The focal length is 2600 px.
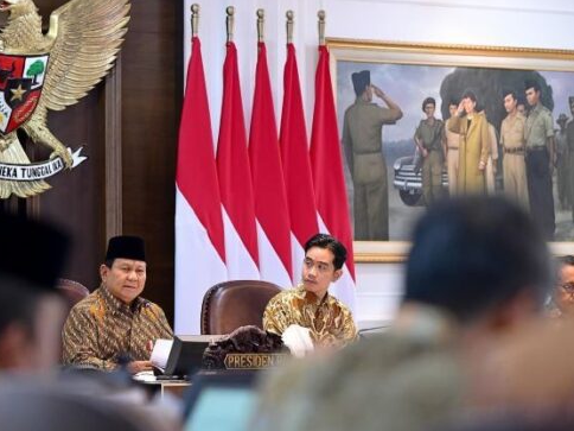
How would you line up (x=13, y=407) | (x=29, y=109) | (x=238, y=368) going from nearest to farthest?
(x=13, y=407) → (x=238, y=368) → (x=29, y=109)

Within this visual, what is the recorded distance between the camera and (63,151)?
53.5 ft

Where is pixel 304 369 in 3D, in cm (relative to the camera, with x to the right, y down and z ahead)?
(2, 18, 311)

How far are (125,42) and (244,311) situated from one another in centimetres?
310

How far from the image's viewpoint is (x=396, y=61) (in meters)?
18.0

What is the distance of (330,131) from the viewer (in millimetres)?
17096

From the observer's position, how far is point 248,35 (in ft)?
56.0

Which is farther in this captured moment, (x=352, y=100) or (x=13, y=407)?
(x=352, y=100)

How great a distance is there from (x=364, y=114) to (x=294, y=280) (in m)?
1.55

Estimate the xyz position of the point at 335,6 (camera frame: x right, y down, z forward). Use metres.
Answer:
(0.33, -1.43, 17.82)

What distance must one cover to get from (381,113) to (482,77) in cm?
91

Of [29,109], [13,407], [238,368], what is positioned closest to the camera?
[13,407]

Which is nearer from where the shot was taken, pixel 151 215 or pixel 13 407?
pixel 13 407

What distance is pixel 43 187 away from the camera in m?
16.3

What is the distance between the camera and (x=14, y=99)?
52.3ft

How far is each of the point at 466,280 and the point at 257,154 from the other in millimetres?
13591

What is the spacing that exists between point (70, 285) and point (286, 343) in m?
3.00

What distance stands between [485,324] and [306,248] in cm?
1051

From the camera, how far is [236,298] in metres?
14.3

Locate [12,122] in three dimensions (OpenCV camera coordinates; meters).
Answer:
(-1.69, -0.57, 15.96)

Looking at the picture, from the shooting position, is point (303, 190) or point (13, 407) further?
point (303, 190)

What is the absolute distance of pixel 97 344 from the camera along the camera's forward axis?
42.7ft

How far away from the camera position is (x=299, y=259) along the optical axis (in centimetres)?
1706
